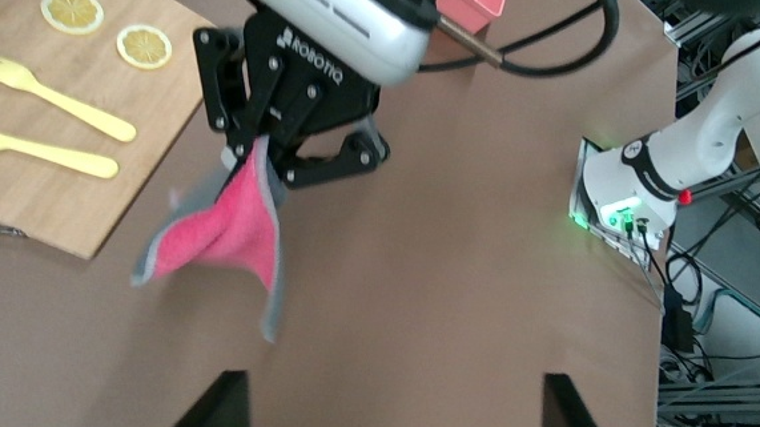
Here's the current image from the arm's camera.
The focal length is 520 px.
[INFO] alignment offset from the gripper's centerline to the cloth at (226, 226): 118mm to the left and 25mm up
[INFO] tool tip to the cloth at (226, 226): 202mm
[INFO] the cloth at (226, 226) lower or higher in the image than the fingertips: higher
